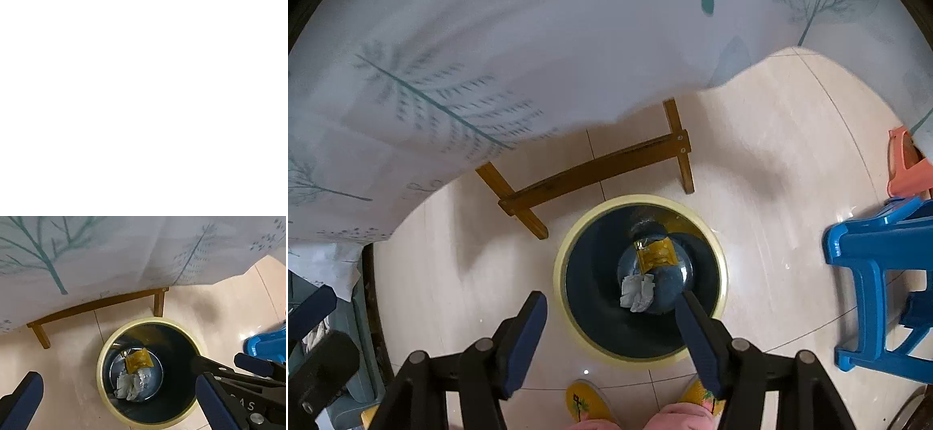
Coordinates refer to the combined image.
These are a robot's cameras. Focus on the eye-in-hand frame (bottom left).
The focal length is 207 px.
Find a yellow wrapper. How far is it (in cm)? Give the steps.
Pixel: (138, 360)
Edges: (125, 365), (150, 356)
Span in pixels = √((150 − 125)² + (365 − 356)²) = 27 px
True span ≈ 8.3 cm
Depth = focal length × true span ÷ span in pixels = 207 × 8.3 ÷ 27 = 63.6 cm
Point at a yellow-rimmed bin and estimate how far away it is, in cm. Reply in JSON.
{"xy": [118, 415], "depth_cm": 37.8}
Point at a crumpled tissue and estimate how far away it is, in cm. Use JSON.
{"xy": [129, 384], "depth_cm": 59.4}
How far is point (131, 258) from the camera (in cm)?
13.9
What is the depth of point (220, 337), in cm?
70.1
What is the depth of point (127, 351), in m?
0.642
